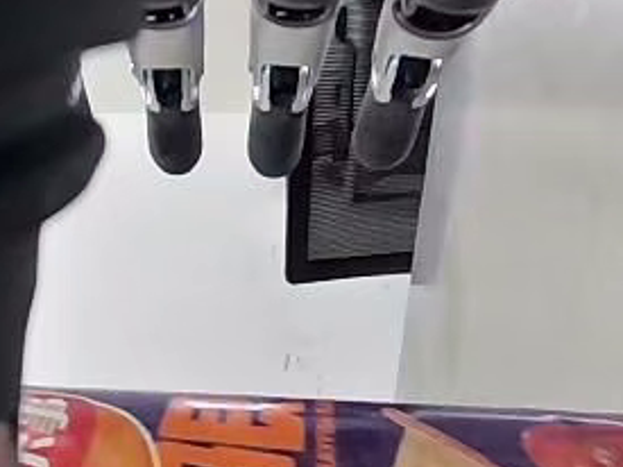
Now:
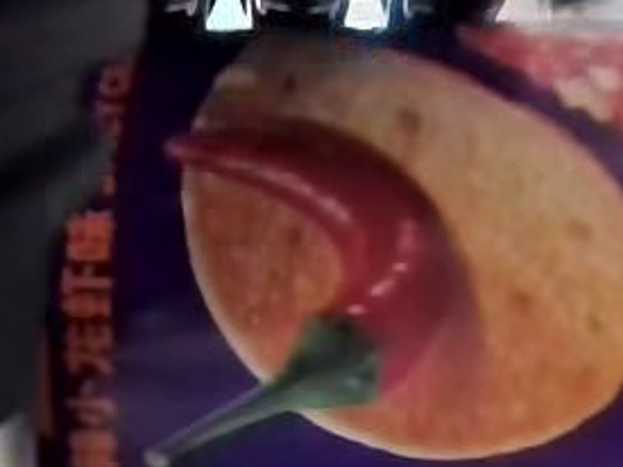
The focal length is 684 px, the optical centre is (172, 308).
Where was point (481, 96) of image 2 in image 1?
moved
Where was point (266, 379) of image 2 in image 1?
moved
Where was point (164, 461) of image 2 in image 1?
moved
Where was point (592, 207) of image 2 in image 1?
moved
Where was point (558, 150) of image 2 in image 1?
moved
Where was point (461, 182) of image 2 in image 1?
moved
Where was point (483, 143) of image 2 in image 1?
moved
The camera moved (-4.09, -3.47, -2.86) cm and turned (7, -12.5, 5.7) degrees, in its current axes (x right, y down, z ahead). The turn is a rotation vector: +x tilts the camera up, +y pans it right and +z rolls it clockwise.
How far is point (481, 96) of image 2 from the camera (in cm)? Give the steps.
In image 1: it moved, so can't triangulate
Estimated depth ≈ 7.6 cm
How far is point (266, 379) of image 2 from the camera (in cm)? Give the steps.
In image 1: it moved, so can't triangulate
Estimated depth ≈ 7.7 cm
